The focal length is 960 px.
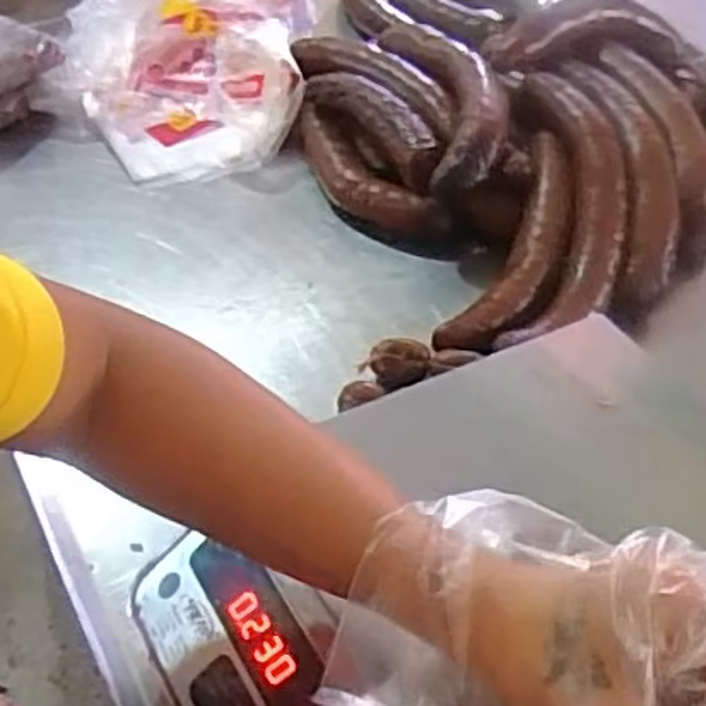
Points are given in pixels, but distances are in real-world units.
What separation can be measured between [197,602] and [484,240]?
1.419 feet

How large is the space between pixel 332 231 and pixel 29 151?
30.8cm

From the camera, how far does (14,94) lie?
90.0 cm

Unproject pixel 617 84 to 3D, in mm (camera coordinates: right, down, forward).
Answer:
(228, -232, 843)

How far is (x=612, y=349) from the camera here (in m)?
0.571

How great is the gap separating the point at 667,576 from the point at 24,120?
77.9cm

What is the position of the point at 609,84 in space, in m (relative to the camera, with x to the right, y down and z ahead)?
(0.218, -0.229, 0.834)

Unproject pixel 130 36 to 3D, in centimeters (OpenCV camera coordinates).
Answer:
(-21.8, -31.0, 92.7)

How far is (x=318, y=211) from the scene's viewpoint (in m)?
0.837

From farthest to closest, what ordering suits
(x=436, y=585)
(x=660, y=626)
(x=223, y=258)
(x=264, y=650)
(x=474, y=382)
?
(x=223, y=258) > (x=474, y=382) > (x=264, y=650) > (x=436, y=585) > (x=660, y=626)

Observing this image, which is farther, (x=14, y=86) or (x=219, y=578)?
(x=14, y=86)

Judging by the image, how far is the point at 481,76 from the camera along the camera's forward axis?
33.11 inches

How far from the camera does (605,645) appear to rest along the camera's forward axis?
0.305 meters

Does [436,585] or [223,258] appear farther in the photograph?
[223,258]

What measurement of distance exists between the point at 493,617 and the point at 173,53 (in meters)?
0.770

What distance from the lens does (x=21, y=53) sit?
88.7cm

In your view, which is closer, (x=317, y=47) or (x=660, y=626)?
(x=660, y=626)

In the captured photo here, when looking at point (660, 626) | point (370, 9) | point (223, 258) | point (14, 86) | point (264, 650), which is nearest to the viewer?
point (660, 626)

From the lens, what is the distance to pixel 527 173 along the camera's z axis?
77.8 cm

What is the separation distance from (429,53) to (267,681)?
0.623 metres

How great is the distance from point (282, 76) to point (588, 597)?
0.678 m

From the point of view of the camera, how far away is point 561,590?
0.315m

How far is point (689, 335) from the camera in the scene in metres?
0.804
